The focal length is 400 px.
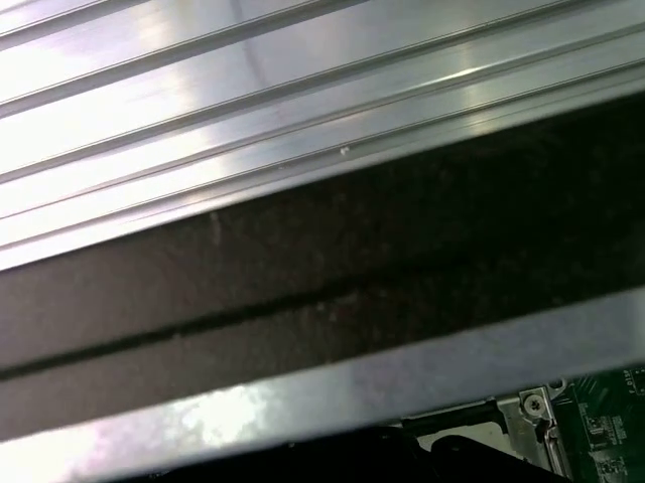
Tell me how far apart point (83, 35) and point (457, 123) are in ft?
0.674

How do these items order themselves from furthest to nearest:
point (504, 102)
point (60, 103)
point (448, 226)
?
point (60, 103) → point (504, 102) → point (448, 226)

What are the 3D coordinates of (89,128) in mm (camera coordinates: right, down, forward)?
(-126, -64, 213)

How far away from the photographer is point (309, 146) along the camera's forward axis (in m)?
0.203

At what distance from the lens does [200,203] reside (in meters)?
0.209

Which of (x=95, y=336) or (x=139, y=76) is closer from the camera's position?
(x=95, y=336)

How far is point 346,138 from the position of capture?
0.662ft

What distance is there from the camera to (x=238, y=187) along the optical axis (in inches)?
8.18

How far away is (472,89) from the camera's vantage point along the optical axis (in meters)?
0.196

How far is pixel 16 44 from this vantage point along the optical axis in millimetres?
217

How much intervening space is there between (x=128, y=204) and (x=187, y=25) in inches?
3.98

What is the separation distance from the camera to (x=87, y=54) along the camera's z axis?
0.215 meters

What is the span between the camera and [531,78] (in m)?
0.194

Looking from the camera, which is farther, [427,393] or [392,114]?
[392,114]

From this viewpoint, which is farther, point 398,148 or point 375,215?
point 398,148

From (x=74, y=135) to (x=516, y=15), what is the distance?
9.35 inches

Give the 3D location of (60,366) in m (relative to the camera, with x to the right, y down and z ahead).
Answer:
(-0.020, 0.009, 0.031)

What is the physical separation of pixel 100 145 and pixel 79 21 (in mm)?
69

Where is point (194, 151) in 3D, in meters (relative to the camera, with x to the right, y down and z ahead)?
(-0.067, -0.050, 0.208)

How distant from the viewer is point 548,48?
19.3 centimetres

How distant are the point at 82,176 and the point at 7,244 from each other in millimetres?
56

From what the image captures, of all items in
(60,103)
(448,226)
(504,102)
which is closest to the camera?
(448,226)

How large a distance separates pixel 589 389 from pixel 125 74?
0.891 feet
